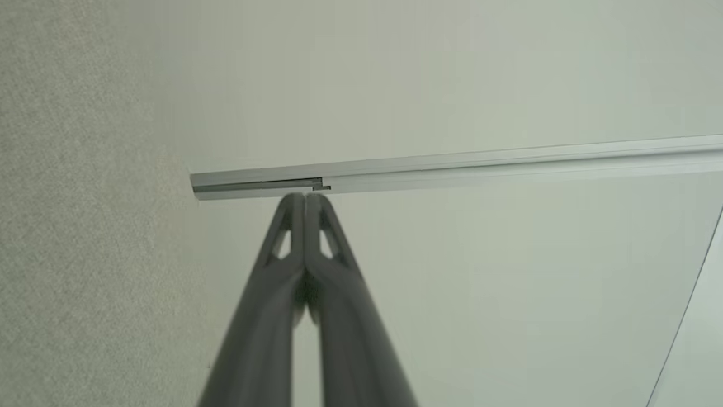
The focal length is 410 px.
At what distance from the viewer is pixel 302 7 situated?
613 millimetres

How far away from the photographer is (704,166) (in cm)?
79.6

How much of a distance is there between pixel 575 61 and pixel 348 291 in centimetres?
74.6

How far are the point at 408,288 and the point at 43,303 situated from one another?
30.38 inches

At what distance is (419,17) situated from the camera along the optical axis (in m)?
0.633

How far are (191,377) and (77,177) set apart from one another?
22.6 centimetres

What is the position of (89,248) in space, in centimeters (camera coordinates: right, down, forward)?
(-16.4, 2.8, 22.8)

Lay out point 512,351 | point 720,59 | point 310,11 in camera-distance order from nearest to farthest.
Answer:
1. point 310,11
2. point 720,59
3. point 512,351

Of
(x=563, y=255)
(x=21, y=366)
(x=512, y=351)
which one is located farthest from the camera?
(x=512, y=351)

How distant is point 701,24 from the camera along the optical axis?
669mm

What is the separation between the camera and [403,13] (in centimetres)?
62.8

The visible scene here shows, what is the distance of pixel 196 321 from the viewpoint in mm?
387

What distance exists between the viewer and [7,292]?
169mm

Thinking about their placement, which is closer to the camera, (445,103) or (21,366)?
(21,366)

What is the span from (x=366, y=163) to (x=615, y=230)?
518mm

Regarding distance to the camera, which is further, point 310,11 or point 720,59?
point 720,59

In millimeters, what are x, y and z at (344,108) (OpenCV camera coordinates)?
(-30, -166, 699)

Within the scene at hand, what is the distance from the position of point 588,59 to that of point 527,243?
0.365 meters

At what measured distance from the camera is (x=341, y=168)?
75.4 centimetres

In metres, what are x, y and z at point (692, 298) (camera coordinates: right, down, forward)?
(0.706, 0.202, 0.939)

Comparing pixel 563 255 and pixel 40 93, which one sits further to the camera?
pixel 563 255

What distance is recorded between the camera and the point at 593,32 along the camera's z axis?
2.179ft

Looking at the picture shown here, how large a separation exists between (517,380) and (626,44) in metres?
0.784
